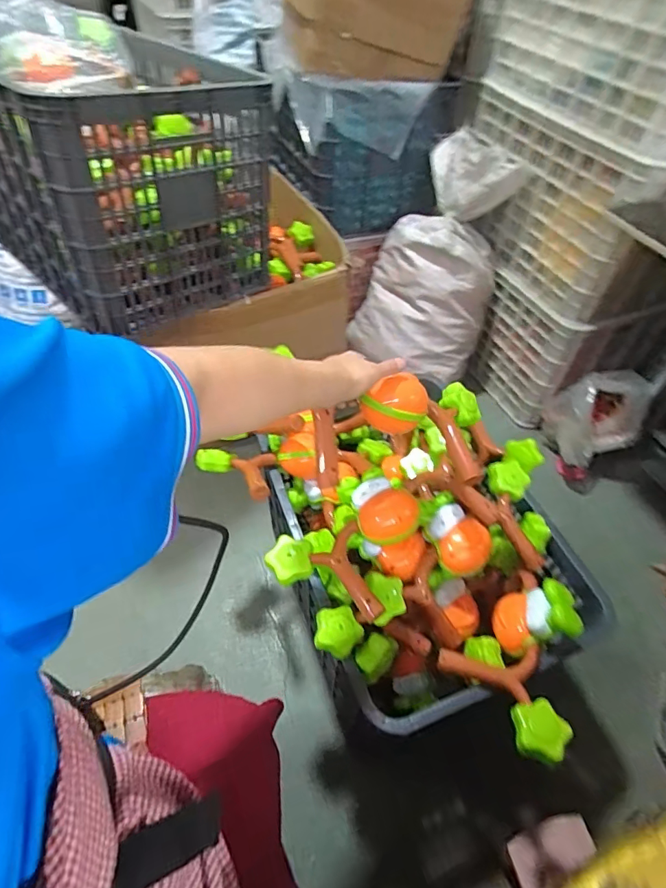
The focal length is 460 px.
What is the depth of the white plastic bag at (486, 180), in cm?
130.1
